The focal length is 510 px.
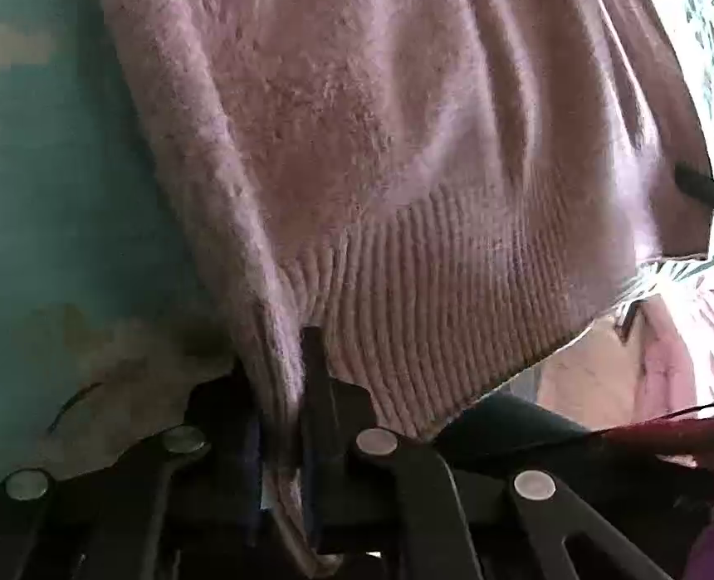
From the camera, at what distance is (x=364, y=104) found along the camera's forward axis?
138 millimetres

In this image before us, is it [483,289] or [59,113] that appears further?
[483,289]

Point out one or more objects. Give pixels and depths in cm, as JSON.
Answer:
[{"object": "pink sweater", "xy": [374, 26], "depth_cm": 14.3}]

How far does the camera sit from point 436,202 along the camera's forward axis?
16.0cm

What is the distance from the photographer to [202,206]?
0.100m

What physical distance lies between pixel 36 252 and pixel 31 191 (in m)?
0.015

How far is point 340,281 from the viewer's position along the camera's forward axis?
0.136 m

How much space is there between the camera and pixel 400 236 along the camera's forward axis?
0.151 meters

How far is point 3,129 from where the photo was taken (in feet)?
0.314

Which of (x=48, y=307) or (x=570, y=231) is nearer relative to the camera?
(x=48, y=307)

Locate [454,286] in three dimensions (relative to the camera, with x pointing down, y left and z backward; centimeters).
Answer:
(-0.1, -3.1, -16.3)

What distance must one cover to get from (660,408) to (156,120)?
124.9 centimetres

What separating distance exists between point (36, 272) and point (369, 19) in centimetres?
11.9

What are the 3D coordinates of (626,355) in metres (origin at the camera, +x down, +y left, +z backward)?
(0.176, -0.649, -1.110)

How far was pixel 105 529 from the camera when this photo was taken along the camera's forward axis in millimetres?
57

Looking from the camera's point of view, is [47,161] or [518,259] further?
[518,259]

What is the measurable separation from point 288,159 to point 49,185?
6.1 cm

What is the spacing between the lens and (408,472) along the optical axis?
74 mm
